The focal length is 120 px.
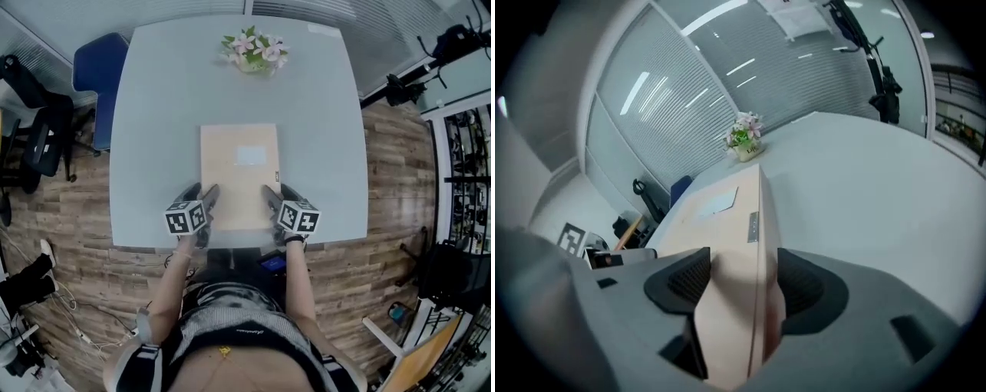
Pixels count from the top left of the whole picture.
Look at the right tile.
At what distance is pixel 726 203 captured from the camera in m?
0.154

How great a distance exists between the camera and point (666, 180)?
108.2 centimetres

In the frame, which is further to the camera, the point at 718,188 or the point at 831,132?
the point at 831,132

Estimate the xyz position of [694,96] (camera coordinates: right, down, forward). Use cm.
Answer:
(-31.3, -64.7, 60.9)

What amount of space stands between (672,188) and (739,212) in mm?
1023

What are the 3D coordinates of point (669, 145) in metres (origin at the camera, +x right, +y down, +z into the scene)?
(-0.612, -0.404, 0.850)

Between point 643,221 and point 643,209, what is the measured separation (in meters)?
0.412

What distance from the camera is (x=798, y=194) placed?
19.5cm

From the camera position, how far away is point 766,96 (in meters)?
0.574

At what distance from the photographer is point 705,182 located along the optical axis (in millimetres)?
621

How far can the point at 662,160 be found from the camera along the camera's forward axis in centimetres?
94.7

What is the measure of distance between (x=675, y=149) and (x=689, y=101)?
408 mm

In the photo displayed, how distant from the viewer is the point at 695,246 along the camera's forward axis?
0.419 feet

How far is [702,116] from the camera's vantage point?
0.694 m

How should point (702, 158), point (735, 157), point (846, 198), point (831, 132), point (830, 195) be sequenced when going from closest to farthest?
point (846, 198)
point (830, 195)
point (831, 132)
point (735, 157)
point (702, 158)

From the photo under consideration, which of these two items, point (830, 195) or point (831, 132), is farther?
point (831, 132)

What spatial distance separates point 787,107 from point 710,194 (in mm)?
743
